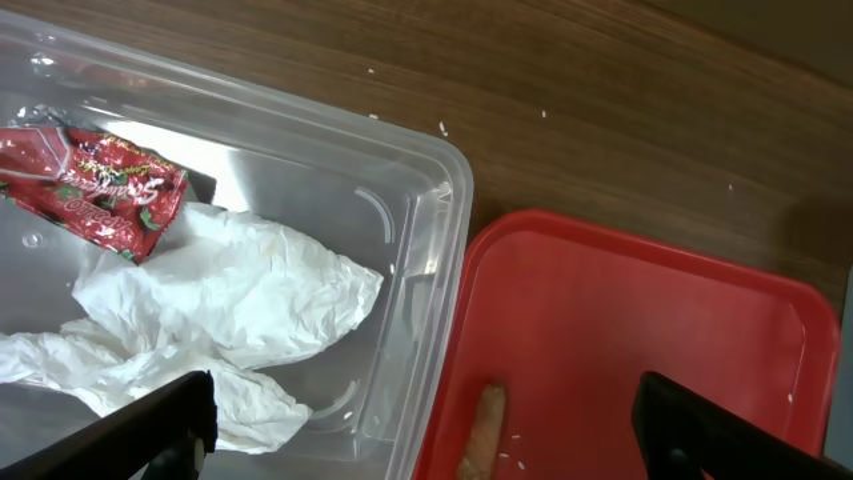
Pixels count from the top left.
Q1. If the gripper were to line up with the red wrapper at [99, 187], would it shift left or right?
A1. left

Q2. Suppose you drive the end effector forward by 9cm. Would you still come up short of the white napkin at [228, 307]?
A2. Yes.

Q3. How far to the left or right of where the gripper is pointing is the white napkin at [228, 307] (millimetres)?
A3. left by 107

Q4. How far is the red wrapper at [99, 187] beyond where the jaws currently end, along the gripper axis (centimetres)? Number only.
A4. 15.2

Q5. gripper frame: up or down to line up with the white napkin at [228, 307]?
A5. down

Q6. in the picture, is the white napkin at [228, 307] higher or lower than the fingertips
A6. Higher.

